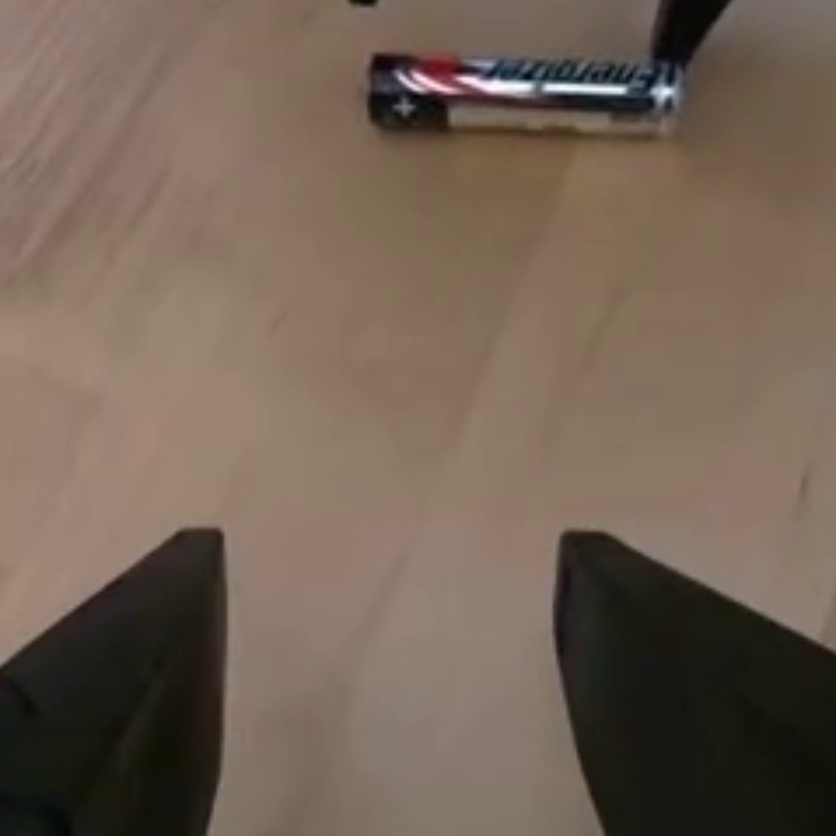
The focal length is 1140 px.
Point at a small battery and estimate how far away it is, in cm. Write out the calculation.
Pixel: (435, 96)
Edges: (368, 92), (680, 97)
Apparent size = √((680 - 368)² + (97 - 92)²) = 312 px
Physical size ≈ 4.3 cm
Distance = focal length · physical size / apparent size = 1140 · 4.3 / 312 = 15.7 cm
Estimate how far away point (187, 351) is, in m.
0.154
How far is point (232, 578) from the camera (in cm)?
13.8
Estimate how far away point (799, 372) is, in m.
0.138
